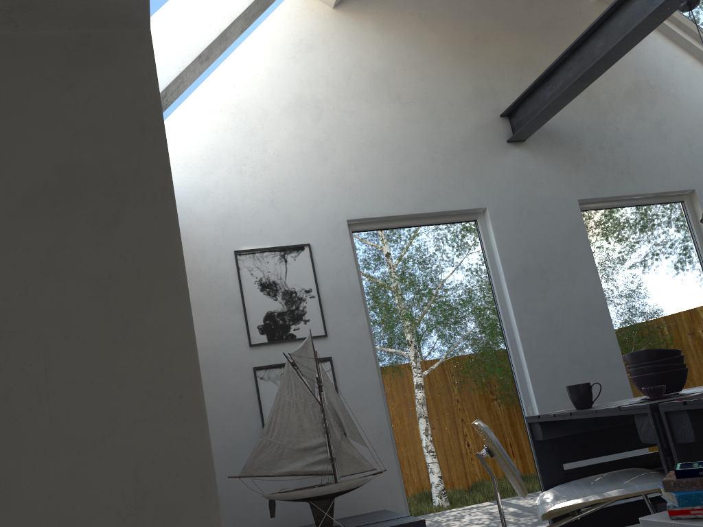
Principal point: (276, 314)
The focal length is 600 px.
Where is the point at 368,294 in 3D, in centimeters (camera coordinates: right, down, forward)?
(57, -13, 377)

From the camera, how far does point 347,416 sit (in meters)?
3.01

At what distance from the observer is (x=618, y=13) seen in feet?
10.4

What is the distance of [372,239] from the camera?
386cm

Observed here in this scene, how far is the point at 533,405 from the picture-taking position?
148 inches

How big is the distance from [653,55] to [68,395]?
5033 millimetres

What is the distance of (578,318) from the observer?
391cm

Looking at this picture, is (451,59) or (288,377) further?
(451,59)

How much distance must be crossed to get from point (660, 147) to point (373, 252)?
7.79ft

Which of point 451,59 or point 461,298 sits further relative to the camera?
point 451,59

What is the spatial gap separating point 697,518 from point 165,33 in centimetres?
265

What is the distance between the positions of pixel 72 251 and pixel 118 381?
1.21ft

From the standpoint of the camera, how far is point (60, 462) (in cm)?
148

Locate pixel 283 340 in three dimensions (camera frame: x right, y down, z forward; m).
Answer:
(0.03, 0.15, 3.50)

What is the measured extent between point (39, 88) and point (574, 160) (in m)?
3.73

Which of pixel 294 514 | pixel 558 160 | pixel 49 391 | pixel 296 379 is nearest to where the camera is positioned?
pixel 49 391

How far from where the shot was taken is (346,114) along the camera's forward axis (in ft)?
12.9

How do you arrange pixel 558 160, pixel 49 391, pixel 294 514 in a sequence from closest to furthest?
pixel 49 391, pixel 294 514, pixel 558 160

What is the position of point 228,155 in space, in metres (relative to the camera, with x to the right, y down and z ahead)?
(-0.29, -0.98, 3.71)

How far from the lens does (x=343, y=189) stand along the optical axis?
12.5 ft

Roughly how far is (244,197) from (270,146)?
398 mm

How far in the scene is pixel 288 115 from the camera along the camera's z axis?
12.6 ft

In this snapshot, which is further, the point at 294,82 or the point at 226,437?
the point at 294,82
